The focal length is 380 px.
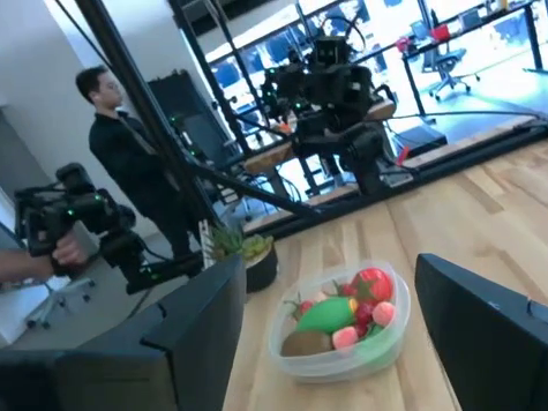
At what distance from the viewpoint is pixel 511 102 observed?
3299 millimetres

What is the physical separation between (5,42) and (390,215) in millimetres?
4416

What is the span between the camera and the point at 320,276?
1.763 ft

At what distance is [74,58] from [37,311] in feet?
7.739

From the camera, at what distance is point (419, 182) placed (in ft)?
2.461

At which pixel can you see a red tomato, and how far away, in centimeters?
[373,285], 45.1 centimeters

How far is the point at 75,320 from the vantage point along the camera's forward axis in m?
3.108

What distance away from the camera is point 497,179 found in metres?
0.631

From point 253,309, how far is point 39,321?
3354 millimetres

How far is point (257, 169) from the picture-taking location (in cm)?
182.4

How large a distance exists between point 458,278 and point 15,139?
4.836 meters

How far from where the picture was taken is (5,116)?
4016 mm

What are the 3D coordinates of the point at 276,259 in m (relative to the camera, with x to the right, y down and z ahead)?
(0.006, 0.096, 0.679)

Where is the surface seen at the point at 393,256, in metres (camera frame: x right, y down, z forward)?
(0.187, 0.080, 0.573)

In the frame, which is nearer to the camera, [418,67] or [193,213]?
[193,213]

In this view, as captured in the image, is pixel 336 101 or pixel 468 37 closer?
pixel 336 101

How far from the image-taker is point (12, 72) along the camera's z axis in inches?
151.53

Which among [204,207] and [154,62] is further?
[154,62]
